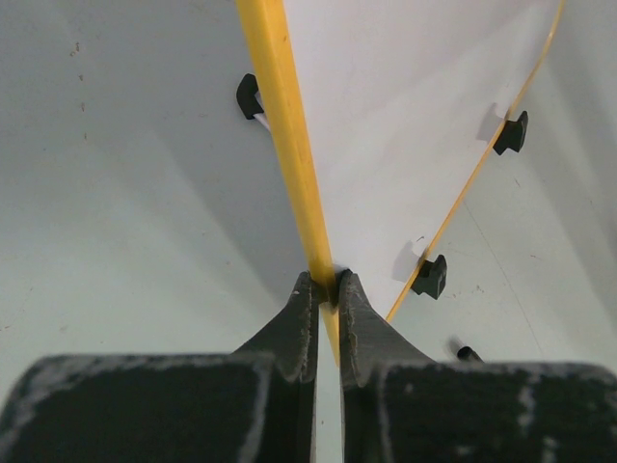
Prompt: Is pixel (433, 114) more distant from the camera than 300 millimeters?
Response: No

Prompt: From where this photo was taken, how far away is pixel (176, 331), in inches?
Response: The z-distance from the camera to pixel (176, 331) is 8.1 inches.

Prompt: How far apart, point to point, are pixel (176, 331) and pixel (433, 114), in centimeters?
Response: The actual distance between pixel (176, 331) and pixel (433, 114) is close to 15.5 centimeters.

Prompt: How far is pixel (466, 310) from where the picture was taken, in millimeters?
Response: The distance between the lens and pixel (466, 310) is 286 millimeters.

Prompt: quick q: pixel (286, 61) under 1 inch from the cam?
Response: No

